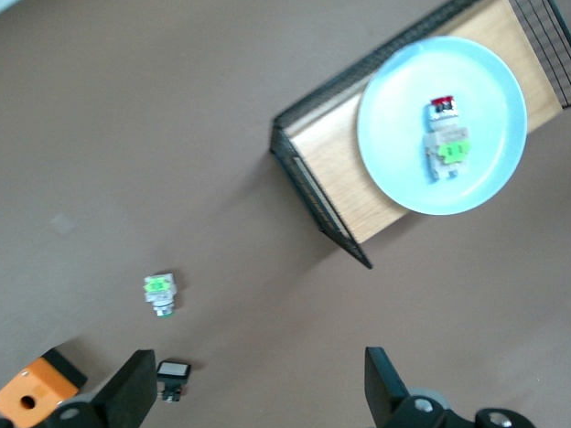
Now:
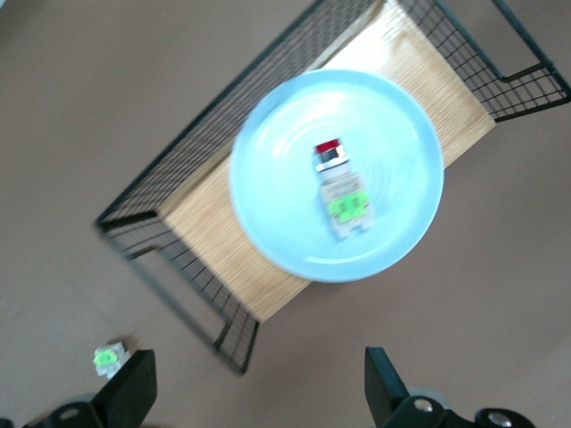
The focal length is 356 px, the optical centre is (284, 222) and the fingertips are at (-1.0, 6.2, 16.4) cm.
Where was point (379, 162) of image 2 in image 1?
[474, 122]
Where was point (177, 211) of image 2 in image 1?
[301, 136]
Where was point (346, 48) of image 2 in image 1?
[464, 24]
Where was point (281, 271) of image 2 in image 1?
[380, 202]
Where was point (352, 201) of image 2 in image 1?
[458, 147]
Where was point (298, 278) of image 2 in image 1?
[395, 209]
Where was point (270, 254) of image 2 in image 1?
[377, 184]
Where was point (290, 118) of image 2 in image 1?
[412, 73]
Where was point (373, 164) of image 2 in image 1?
[471, 123]
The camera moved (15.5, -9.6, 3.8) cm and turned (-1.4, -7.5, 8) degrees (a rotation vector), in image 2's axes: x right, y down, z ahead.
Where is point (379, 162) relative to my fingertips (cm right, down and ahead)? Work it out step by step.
Same point in image 1: (474, 122)
Lens distortion: small
Corrected for the turn = (474, 122) rotated by (1.4, 7.5, -8) degrees = (522, 73)
Disparity in x = 522 − 379 = 143 px
Pixels from centre = 522 − 284 = 238 px
Depth = (focal length × move right − pixels from centre × move ahead) / disparity = (356 × 15.5 − 238 × 3.8) / 143 = (5518 − 904.4) / 143 = 4613.6 / 143 = 32.3 cm
Right of the camera = (x − centre x) × depth / focal length = (379 − 284) × 32.3 / 356 = 8.6 cm
Down from the camera = (y − centre y) × depth / focal length = (162 − 222) × 32.3 / 356 = -5.4 cm
From the fingertips = (right, down, depth) − fingertips = (8.6, -5.4, 32.3) − (-1.0, 6.2, 16.4) = (9.6, -11.6, 15.9) cm
Between the fingers? no
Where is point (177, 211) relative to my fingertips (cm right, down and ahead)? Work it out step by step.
Same point in image 1: (301, 136)
Lens distortion: small
Corrected for the turn = (301, 136) rotated by (1.4, 7.5, -8) degrees = (335, 121)
Disparity in x = 335 − 177 = 158 px
Pixels from centre = 335 − 284 = 51 px
Depth = (focal length × move right − pixels from centre × move ahead) / disparity = (356 × 15.5 − 51 × 3.8) / 158 = (5518 − 193.8) / 158 = 5324.2 / 158 = 33.7 cm
Right of the camera = (x − centre x) × depth / focal length = (177 − 284) × 33.7 / 356 = -10.1 cm
Down from the camera = (y − centre y) × depth / focal length = (211 − 222) × 33.7 / 356 = -1.0 cm
From the fingertips = (right, down, depth) − fingertips = (-10.1, -1.0, 33.7) − (-1.0, 6.2, 16.4) = (-9.1, -7.2, 17.3) cm
Between the fingers? no
